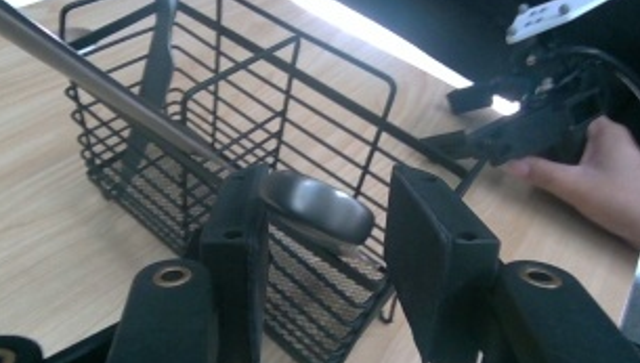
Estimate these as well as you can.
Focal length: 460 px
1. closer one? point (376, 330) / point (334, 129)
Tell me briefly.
Between point (376, 330) and point (334, 129), the one more in the foreground is point (376, 330).
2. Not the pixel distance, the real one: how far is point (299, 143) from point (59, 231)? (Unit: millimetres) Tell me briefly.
The straight-line distance between point (299, 143) and point (59, 231) is 195 mm.
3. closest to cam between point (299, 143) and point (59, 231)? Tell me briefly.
Of point (299, 143) and point (59, 231), the camera is closer to point (59, 231).
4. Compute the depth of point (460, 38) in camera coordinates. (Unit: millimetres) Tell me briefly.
The distance from the camera to point (460, 38) is 1277 mm.
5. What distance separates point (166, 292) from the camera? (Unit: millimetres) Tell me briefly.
In this image, the depth of point (166, 292) is roughly 66 mm.
